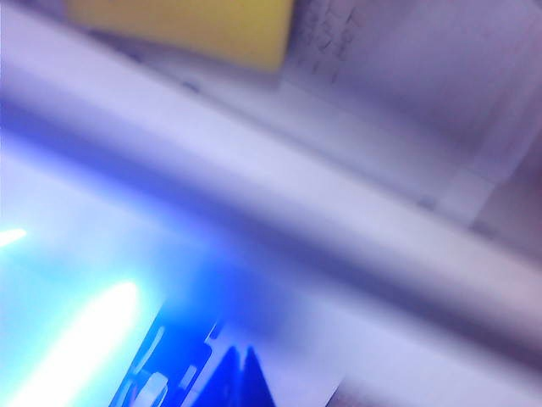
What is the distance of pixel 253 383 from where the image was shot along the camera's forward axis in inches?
3.20
